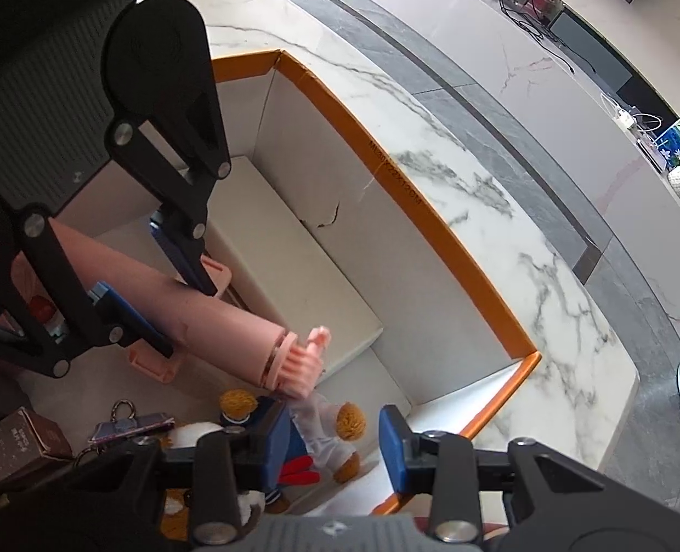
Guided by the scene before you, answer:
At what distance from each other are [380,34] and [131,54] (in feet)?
5.046

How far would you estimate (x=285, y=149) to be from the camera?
225mm

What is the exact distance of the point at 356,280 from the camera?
22.7cm

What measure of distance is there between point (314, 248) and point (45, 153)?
0.164m

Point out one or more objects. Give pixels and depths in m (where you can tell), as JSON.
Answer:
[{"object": "white flat box", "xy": [288, 282], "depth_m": 0.222}, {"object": "small plush bear", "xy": [338, 430]}]

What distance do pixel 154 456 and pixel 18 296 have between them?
69 mm

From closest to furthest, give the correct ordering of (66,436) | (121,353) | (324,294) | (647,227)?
(66,436) → (121,353) → (324,294) → (647,227)

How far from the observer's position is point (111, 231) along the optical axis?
0.210 m

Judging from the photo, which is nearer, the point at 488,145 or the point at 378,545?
the point at 378,545

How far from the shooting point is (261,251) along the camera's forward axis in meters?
0.226

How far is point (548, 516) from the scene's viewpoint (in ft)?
0.172

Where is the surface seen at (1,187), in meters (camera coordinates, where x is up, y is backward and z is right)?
(0.027, -0.080, -0.090)

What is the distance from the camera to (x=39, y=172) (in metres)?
0.089

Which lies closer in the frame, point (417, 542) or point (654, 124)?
point (417, 542)

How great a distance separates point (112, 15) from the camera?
85 millimetres

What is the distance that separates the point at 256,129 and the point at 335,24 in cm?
133.5

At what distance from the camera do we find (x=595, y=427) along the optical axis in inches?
10.30

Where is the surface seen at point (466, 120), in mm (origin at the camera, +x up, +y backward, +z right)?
(508, -1218, 403)
